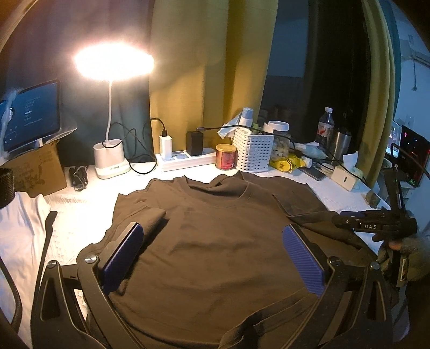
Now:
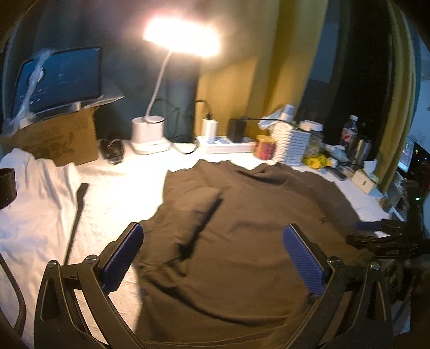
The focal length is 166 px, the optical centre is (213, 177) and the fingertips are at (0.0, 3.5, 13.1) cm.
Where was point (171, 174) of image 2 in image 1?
[123, 197]
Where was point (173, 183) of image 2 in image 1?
[123, 207]
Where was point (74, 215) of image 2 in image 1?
[44, 240]
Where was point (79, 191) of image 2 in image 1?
[47, 219]
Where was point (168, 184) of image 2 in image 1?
[117, 208]
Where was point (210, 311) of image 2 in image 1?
[145, 330]
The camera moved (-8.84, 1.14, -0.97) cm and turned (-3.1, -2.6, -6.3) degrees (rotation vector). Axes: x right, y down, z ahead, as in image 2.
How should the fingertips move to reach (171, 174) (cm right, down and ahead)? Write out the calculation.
Match in image 1: (123, 197)
Lens distortion: too large to triangulate
Depth ~ 30.8 cm
Right of the camera ~ -8.1 cm
Down from the camera ~ -0.6 cm
Offset = (right, down, depth) - fingertips = (-8.1, -0.6, 30.8) - (0.0, 3.5, 13.1) = (-8.1, -4.1, 17.7) cm
Would the fingertips close on that exact spot? no
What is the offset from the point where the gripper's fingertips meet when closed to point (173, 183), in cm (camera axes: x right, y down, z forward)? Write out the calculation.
Match in image 1: (123, 207)
Lens distortion: too large to triangulate
Depth ~ 29.1 cm
Right of the camera ~ -7.2 cm
Down from the camera ~ 1.1 cm
Offset = (right, down, depth) - fingertips = (-7.2, 1.1, 29.1) - (0.0, 3.5, 13.1) = (-7.2, -2.4, 16.0) cm
Would the fingertips close on that exact spot? no
